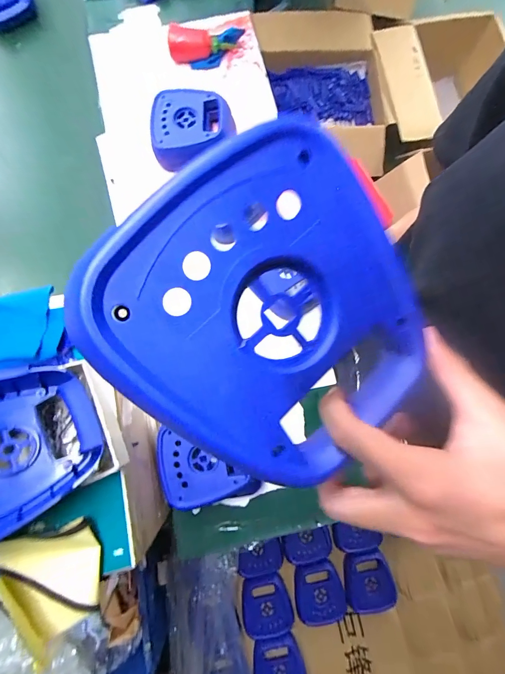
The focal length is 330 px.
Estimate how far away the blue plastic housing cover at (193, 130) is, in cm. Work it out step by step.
Opposite edges: (150, 130), (236, 130)
Real size: about 18.8 cm
Size in pixels = 236 - 150 = 86 px
Depth = focal length * real size / size in pixels = 330 * 18.8 / 86 = 72.1 cm
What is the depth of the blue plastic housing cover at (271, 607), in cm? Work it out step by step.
Opposite edges: (269, 575), (268, 638)
Real size: about 21.1 cm
Size in pixels = sqrt((269 - 268)^2 + (638 - 575)^2) = 63 px
Depth = focal length * real size / size in pixels = 330 * 21.1 / 63 = 110.5 cm
